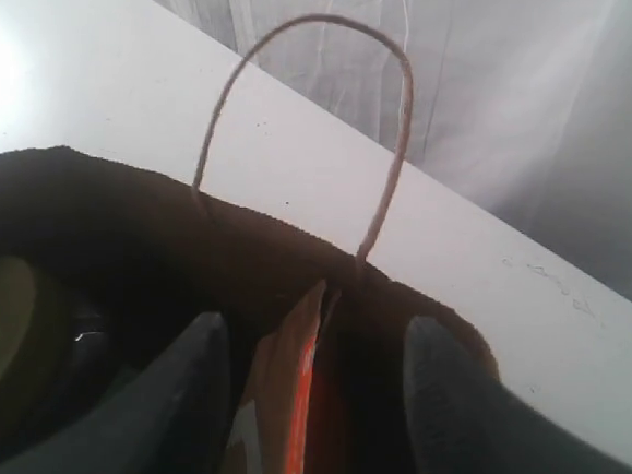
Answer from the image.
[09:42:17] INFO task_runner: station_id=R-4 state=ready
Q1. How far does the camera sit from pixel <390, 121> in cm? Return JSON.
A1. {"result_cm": 71.7}

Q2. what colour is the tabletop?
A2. The tabletop is white.

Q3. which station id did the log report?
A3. R-4

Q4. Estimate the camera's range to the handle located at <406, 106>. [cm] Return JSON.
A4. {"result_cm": 67.6}

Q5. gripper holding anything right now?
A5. Nothing that I can see, fingers are apart

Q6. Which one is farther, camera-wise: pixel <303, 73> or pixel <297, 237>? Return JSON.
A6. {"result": "pixel <303, 73>"}

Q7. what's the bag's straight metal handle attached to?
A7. Handle's a curved, cord-like loop, not straight metal

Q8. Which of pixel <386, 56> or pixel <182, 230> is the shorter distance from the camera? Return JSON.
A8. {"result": "pixel <182, 230>"}

